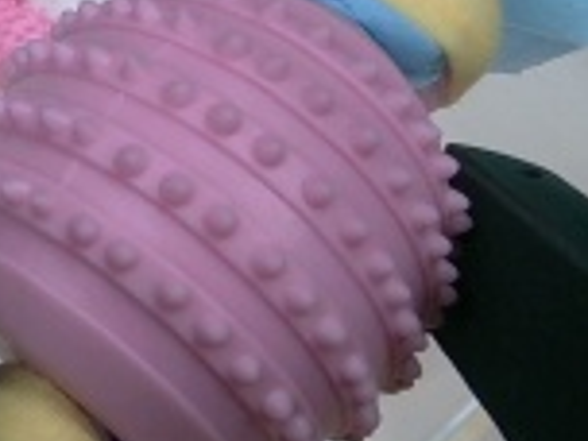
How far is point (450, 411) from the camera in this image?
209 millimetres

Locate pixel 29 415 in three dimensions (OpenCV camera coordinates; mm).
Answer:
(-25, 18, 76)

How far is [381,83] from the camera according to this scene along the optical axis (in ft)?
0.276

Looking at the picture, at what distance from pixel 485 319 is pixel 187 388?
0.114 ft

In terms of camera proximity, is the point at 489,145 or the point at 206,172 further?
the point at 489,145

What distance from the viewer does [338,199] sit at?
0.079 meters

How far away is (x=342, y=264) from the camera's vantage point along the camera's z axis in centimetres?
8.0

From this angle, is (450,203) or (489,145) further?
(489,145)

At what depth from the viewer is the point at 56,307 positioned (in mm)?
74

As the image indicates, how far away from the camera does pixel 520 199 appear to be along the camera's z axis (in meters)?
0.090

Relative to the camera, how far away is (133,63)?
77 millimetres

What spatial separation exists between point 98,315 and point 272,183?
19 millimetres

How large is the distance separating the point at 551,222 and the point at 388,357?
2.0 centimetres

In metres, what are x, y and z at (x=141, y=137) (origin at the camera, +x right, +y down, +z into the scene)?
(-0.014, -0.008, 0.075)

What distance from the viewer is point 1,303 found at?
0.078m

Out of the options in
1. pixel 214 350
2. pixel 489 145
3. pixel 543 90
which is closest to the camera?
pixel 214 350

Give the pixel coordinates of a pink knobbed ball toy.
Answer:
(203, 222)
